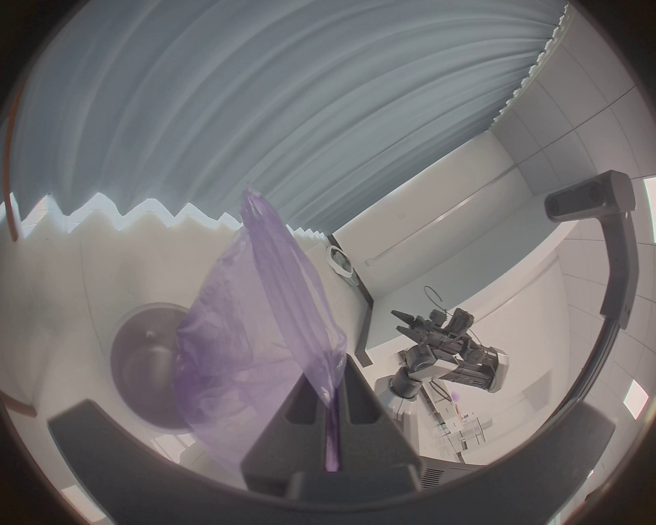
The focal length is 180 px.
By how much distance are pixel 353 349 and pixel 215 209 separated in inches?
51.28

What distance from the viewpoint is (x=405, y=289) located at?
6.519 feet

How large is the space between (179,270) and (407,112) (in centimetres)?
137.7

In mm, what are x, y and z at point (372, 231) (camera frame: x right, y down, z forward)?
(580, -400, 2190)

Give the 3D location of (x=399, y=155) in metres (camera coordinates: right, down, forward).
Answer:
(0.567, -0.847, 1.195)

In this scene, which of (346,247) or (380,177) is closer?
(380,177)

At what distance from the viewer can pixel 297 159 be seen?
30.28 inches

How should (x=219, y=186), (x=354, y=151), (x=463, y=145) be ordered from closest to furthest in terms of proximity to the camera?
(x=219, y=186) < (x=354, y=151) < (x=463, y=145)

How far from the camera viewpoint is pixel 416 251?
2066 millimetres

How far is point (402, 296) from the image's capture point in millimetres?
1844

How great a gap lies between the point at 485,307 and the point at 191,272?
1.667 metres

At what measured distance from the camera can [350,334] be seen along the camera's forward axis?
54.87 inches

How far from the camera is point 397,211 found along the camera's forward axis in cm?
207.0

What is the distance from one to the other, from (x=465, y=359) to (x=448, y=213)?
6.858 ft

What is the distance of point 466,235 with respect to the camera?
6.084 ft

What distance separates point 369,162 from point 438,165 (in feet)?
4.610

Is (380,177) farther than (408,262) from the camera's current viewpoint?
No

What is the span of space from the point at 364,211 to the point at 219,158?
75.26 inches

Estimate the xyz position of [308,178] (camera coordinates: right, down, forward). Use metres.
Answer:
(-0.110, -0.503, 0.990)

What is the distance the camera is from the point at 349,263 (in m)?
2.221

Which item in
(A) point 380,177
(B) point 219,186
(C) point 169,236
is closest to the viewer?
(C) point 169,236

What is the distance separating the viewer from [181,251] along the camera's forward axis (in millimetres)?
575

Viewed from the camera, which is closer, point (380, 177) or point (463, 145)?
point (380, 177)
